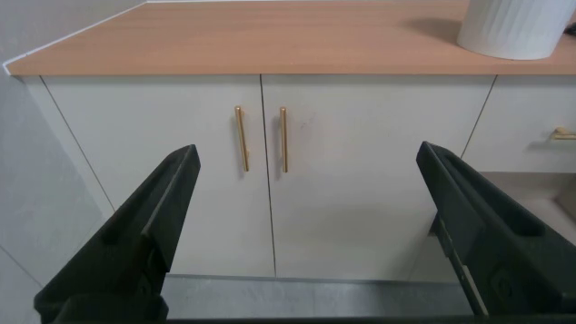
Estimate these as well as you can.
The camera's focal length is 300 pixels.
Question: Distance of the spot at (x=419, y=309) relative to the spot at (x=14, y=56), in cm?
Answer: About 121 cm.

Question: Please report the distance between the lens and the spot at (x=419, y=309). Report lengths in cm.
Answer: About 95 cm.

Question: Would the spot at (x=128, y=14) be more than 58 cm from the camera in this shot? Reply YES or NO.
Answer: YES.

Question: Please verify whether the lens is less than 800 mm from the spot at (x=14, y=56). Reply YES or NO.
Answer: YES.

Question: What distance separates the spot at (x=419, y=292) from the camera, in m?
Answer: About 1.01 m.

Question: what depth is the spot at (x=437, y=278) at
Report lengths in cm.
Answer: About 91 cm.

